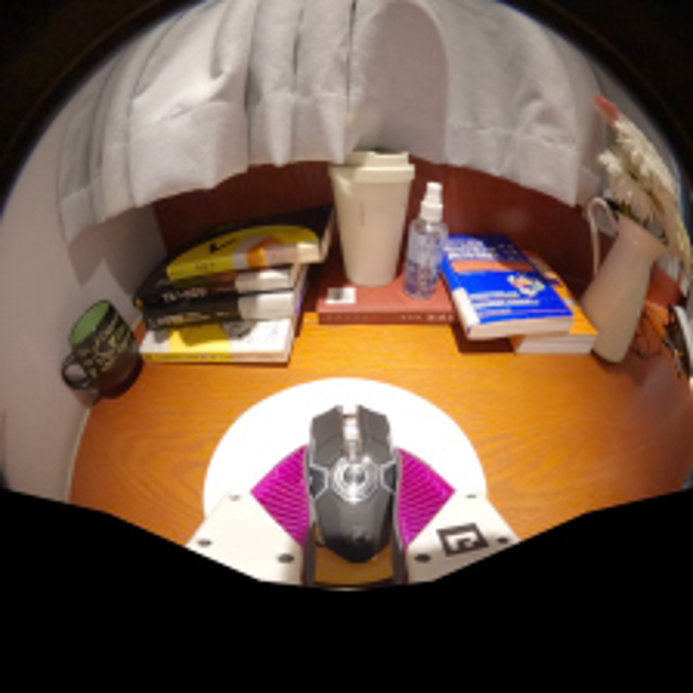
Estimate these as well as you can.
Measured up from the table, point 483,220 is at 3.3 inches.
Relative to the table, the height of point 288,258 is 3.4 inches.
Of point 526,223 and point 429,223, point 429,223 is higher.
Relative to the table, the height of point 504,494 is 0.0 inches.
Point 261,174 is 6.2 inches above the table.
